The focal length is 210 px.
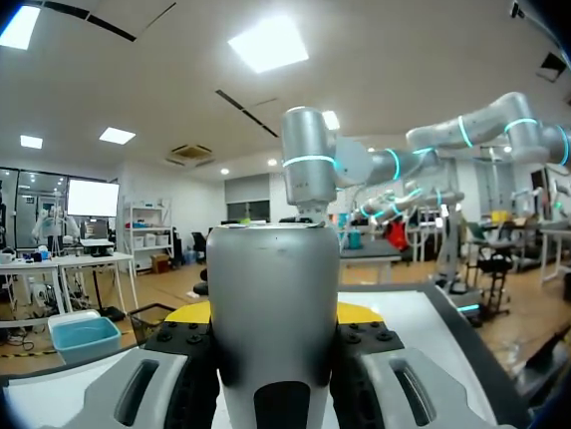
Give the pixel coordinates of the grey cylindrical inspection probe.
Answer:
(274, 304)

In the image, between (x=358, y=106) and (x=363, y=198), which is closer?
(x=358, y=106)

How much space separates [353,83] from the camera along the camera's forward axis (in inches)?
83.63

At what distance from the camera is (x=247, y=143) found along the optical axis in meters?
3.91

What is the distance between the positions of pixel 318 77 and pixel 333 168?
2248 millimetres

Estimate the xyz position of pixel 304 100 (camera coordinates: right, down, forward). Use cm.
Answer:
(26.6, -153.8, 254.7)

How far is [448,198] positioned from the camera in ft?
4.88

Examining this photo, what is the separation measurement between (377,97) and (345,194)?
2.70 metres

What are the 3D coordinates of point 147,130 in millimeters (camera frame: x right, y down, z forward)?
(-2270, -1401, 2757)

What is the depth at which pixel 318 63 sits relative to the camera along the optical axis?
179.2cm

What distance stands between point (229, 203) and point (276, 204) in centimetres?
144.4

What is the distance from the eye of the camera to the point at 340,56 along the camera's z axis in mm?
1662

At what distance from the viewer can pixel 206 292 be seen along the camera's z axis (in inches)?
69.09

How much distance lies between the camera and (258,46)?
1.43m

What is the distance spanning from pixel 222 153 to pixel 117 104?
2618 mm

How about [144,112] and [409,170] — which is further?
[144,112]

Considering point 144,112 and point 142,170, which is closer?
point 144,112

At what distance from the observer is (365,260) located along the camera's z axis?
4.674 feet
